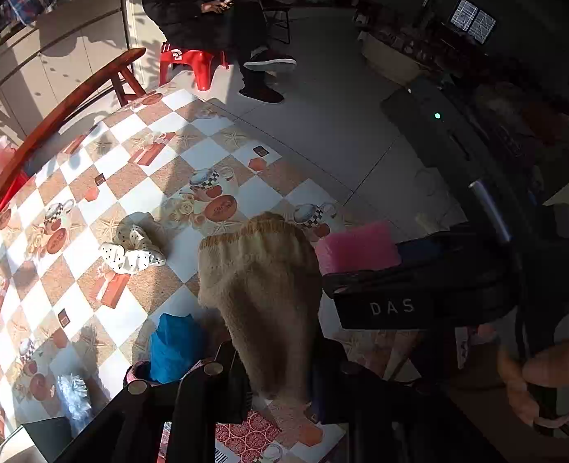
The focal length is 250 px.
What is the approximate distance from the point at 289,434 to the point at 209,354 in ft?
0.48

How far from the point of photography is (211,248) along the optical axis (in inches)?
4.03

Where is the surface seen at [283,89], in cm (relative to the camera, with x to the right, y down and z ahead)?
(-0.6, -95.1, 149.6)

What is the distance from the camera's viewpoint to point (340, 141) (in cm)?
132.6

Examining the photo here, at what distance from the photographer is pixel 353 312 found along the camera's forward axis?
11.0cm

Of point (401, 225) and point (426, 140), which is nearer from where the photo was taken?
point (426, 140)

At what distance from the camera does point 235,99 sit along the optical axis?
1.38 m

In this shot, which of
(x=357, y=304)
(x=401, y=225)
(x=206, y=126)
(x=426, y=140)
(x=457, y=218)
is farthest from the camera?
(x=457, y=218)

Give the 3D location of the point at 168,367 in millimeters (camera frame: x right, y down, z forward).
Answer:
(-116, 133, 205)

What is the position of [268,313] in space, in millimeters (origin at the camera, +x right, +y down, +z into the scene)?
(-6, 29, 84)

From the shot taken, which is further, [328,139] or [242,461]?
[328,139]

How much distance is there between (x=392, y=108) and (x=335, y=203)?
31.8 centimetres

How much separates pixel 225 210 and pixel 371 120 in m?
1.49

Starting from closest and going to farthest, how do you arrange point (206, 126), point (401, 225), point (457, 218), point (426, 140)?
point (426, 140) < point (206, 126) < point (401, 225) < point (457, 218)

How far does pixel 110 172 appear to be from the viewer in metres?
0.37

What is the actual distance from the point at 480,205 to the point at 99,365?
40.3 centimetres

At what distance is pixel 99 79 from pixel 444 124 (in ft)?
3.80

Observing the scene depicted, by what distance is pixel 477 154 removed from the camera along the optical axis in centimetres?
6.7

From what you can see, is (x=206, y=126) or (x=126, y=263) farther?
(x=206, y=126)

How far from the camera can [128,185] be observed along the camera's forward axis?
0.36 meters

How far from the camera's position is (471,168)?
70mm

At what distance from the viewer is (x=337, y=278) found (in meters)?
0.16

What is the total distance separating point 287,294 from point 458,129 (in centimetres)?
8.8
